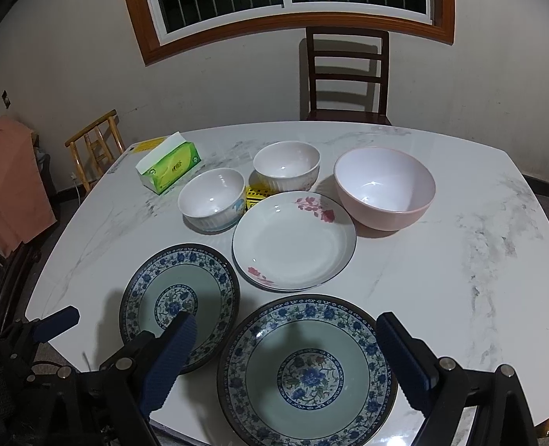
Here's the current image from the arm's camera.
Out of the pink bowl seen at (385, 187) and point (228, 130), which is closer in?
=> The pink bowl seen at (385, 187).
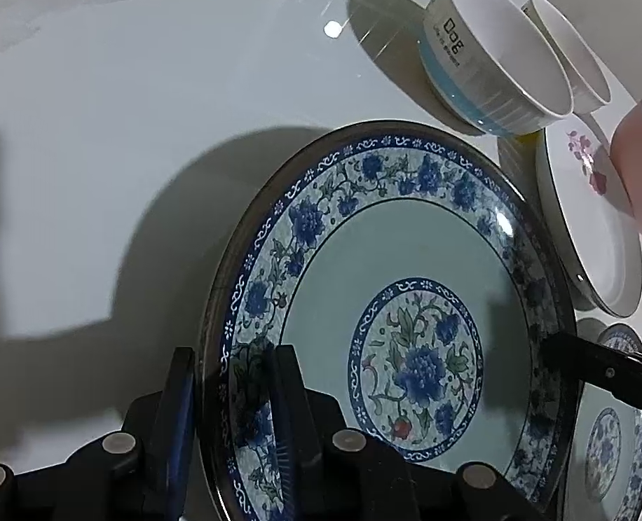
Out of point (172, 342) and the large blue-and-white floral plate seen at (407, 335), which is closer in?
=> Point (172, 342).
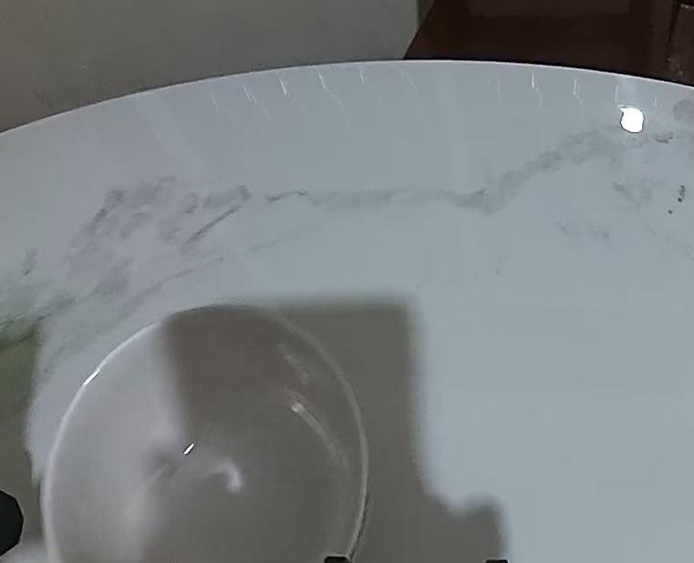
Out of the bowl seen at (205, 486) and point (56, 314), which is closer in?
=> The bowl seen at (205, 486).
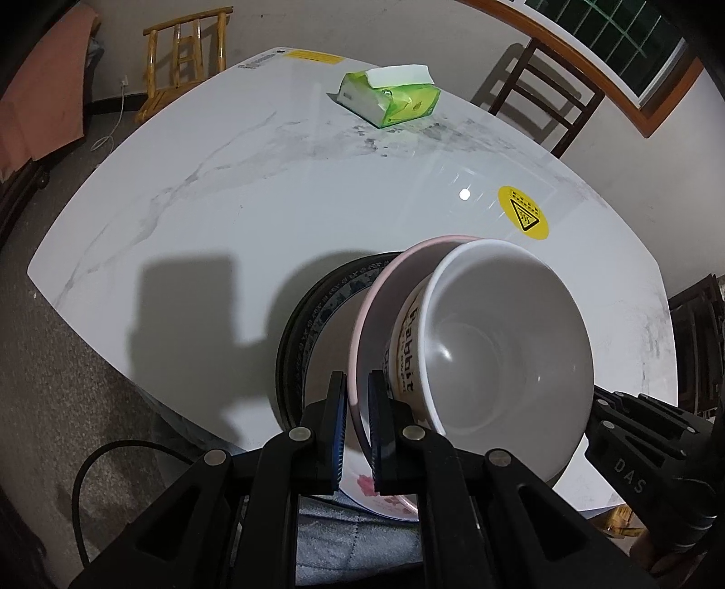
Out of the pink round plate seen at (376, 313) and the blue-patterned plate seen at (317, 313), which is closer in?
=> The pink round plate.
